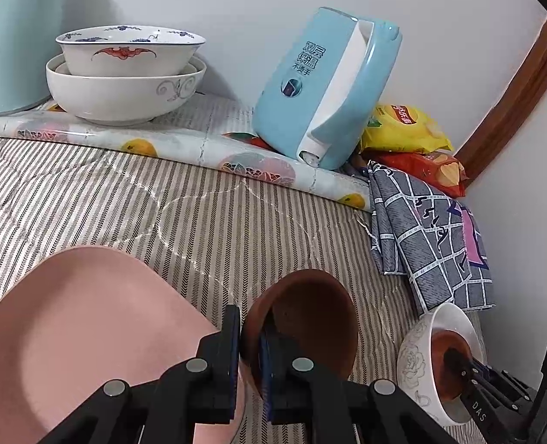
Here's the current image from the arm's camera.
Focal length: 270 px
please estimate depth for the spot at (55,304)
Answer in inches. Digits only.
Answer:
4.2
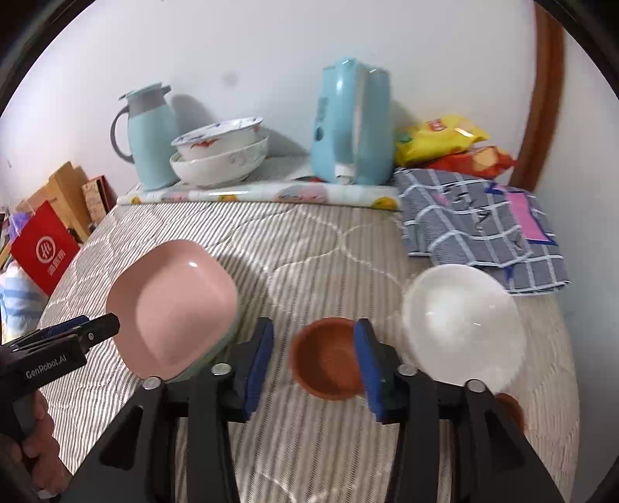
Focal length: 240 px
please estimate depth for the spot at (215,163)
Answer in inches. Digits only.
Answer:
12.9
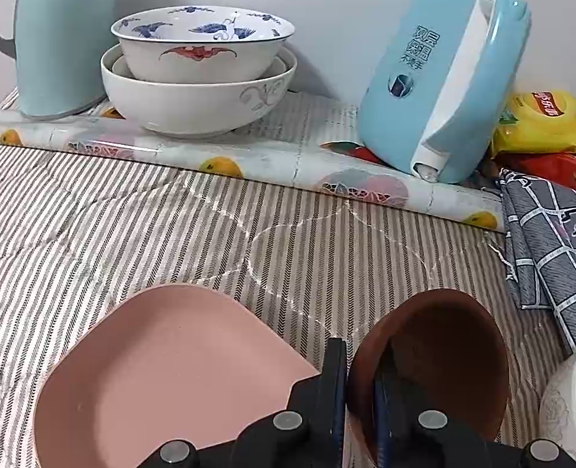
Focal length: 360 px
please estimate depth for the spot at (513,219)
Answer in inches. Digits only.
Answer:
11.3
